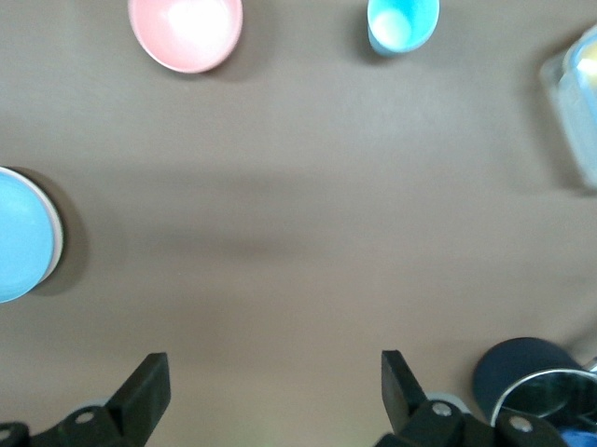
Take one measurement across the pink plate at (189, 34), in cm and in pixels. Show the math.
Physical size ≈ 12.9 cm
Edge pixels: (135, 36), (239, 36)
Size in the image = 239 - 135 = 104 px
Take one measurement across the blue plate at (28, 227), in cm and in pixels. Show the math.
Physical size ≈ 16.3 cm
Edge pixels: (30, 182), (30, 290)
Size in the image = 290 - 182 = 108 px
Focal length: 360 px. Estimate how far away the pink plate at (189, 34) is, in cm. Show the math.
Distance = focal length × physical size / size in the image = 360 × 12.9 / 104 = 44.7 cm
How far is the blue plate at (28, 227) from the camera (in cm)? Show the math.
Distance = focal length × physical size / size in the image = 360 × 16.3 / 108 = 54.3 cm
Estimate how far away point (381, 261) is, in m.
0.540
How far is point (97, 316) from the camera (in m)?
0.592
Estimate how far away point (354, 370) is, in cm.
58.4
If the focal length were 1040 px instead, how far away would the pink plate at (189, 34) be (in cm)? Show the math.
Distance = focal length × physical size / size in the image = 1040 × 12.9 / 104 = 129.0 cm
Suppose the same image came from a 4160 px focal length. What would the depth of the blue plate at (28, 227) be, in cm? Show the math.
Distance = focal length × physical size / size in the image = 4160 × 16.3 / 108 = 627.9 cm
